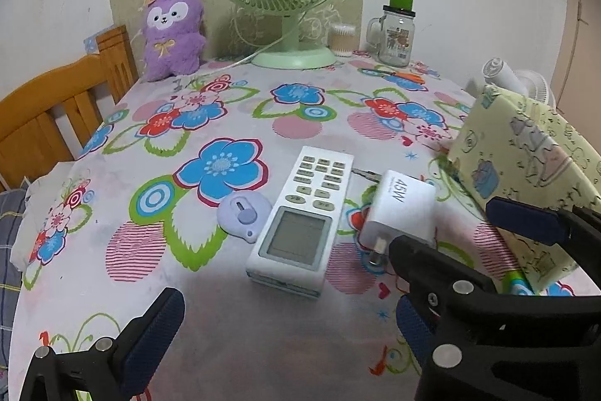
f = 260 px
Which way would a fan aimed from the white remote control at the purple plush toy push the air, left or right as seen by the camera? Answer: Left.
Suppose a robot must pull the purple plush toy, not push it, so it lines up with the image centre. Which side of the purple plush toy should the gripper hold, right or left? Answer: Right.
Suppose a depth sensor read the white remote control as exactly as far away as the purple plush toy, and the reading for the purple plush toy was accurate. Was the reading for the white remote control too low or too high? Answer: Too high.
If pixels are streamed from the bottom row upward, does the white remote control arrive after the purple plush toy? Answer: No.
